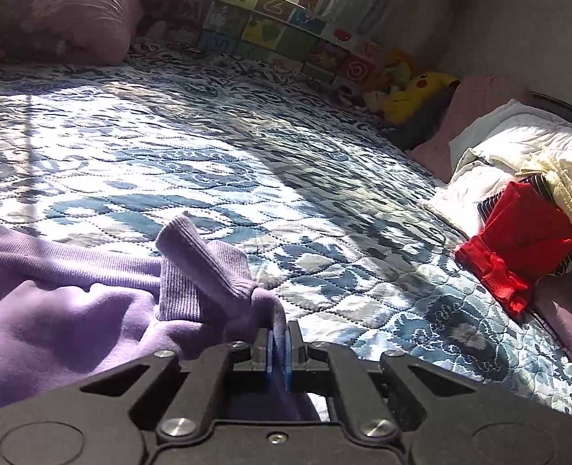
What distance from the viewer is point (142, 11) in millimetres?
1130

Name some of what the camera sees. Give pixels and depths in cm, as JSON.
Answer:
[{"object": "yellow plush toy", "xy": [421, 91], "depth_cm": 143.3}, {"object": "blue patterned quilt", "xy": [187, 150], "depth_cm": 49.9}, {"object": "red garment", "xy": [520, 240], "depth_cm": 57.3}, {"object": "purple sweatshirt", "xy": [29, 312], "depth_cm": 15.4}, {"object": "purple pillow", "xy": [38, 19], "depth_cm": 60.5}]

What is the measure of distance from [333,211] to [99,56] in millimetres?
862

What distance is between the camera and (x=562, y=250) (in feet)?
1.668

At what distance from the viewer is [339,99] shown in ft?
5.242

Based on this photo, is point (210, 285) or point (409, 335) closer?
point (210, 285)

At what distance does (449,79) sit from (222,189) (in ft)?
4.684

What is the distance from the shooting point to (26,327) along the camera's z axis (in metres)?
0.147

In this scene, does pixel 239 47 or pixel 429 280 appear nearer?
pixel 429 280

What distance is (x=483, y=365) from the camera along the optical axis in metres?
0.331

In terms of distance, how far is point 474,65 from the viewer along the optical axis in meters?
1.316

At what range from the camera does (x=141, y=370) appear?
0.261 feet

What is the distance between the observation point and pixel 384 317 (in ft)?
1.099

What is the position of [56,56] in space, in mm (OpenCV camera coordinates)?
(-653, -521, 703)

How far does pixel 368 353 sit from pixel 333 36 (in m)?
1.548

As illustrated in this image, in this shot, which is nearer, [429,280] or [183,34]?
[429,280]

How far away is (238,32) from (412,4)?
0.906 m

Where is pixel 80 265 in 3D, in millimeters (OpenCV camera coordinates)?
(-151, 23, 213)
